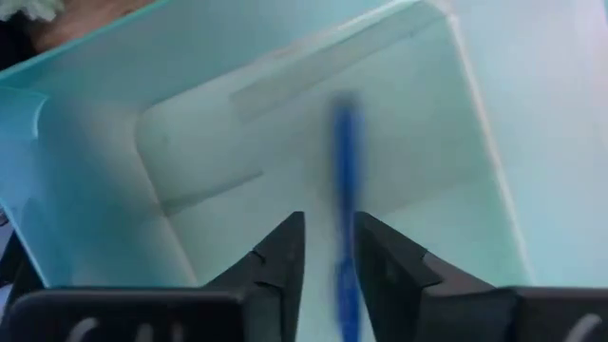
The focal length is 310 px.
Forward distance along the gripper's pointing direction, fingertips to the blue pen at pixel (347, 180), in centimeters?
approximately 5.3 centimeters

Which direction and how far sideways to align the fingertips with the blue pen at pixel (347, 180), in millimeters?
right: 11 millimeters

